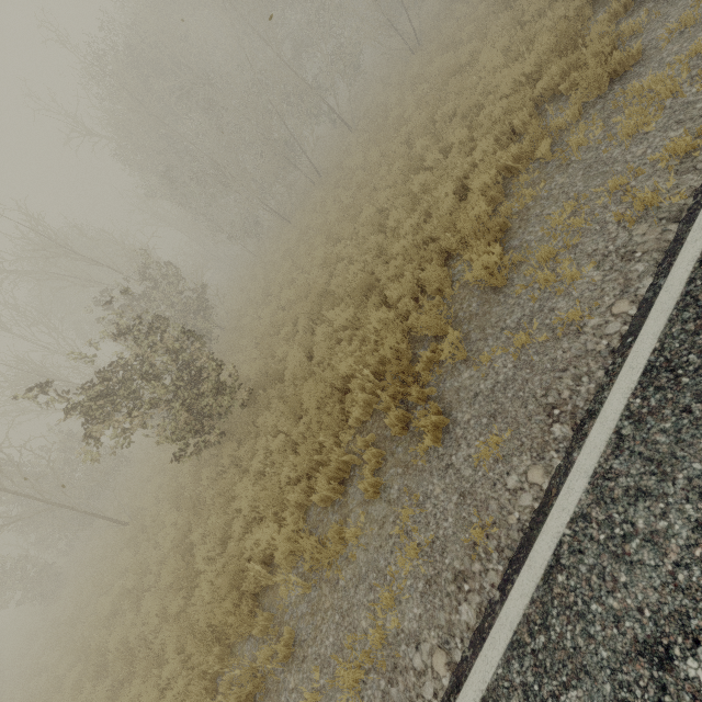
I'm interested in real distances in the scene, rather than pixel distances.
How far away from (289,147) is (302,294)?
19772 millimetres

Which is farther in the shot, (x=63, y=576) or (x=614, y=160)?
(x=63, y=576)

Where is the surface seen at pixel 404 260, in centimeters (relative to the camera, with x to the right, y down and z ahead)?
(124, -210, 816)

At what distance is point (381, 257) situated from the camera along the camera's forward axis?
30.9ft

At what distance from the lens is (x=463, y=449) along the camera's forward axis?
4.35 m

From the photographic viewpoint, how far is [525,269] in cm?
507

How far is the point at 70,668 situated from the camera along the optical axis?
36.2 ft

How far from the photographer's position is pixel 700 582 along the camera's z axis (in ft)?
7.38

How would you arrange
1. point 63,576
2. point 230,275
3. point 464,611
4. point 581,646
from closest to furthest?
point 581,646 → point 464,611 → point 63,576 → point 230,275

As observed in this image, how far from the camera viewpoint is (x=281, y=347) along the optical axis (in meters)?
11.4

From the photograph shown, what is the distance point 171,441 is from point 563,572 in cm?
818

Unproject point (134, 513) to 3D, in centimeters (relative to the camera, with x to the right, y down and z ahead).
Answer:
(-920, 692, 1491)

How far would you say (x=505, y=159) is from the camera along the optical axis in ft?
21.0

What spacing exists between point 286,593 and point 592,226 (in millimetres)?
6841

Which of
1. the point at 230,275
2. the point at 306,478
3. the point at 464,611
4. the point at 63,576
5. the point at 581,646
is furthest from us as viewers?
the point at 230,275

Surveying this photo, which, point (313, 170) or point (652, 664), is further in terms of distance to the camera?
point (313, 170)

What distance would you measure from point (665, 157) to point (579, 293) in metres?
1.84

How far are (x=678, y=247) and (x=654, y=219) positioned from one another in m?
0.54

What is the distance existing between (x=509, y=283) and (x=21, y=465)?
23.9 metres

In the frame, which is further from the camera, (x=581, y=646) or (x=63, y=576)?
(x=63, y=576)

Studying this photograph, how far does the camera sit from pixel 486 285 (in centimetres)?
531

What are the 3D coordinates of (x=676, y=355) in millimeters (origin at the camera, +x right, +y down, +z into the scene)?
(2778, 42, 2998)
